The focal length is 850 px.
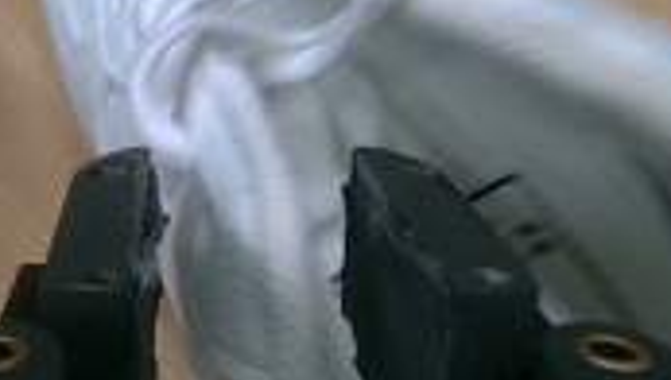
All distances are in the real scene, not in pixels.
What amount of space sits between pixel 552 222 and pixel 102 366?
0.405ft

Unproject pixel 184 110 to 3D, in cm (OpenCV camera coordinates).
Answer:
(-2.8, -1.5, 15.5)

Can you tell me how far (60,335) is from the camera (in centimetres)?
7.1

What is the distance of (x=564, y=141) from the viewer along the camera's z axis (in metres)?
0.173

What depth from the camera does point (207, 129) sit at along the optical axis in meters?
0.150

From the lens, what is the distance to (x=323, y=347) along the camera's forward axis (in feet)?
0.462

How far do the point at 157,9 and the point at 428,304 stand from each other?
10.4 cm

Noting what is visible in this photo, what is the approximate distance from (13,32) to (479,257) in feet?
0.704

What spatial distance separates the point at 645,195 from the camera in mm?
174

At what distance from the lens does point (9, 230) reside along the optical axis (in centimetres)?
22.0

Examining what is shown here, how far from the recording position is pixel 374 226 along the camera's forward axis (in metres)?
0.093

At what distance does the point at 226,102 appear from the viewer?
0.505 ft

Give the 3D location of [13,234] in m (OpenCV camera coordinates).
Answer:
(-0.088, 0.012, 0.220)

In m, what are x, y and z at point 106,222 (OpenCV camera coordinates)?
(-0.023, 0.003, 0.083)

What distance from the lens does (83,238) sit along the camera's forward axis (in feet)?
0.262
